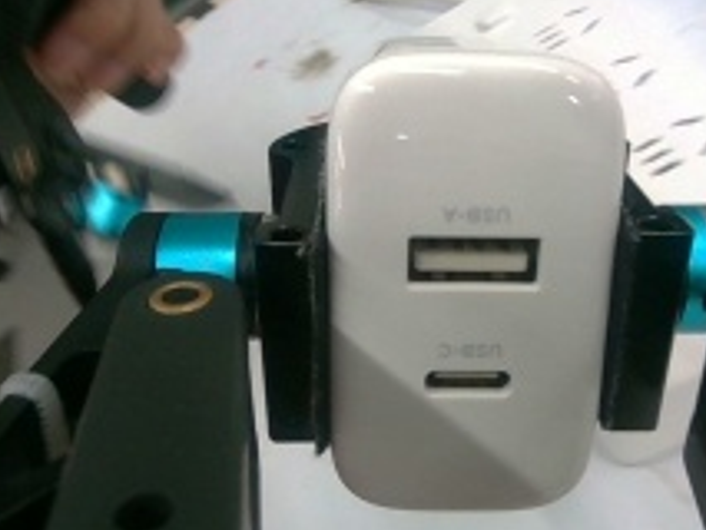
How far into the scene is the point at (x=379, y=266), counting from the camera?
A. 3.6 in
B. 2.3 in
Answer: A
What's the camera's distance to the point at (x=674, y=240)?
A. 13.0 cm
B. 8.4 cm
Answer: B
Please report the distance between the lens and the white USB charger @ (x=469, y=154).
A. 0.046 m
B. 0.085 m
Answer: B
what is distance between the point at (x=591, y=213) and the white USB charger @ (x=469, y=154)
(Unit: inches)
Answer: 0.7 in
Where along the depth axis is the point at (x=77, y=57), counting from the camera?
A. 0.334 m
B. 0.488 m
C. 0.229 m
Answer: C
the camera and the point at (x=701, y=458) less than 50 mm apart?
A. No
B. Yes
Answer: A
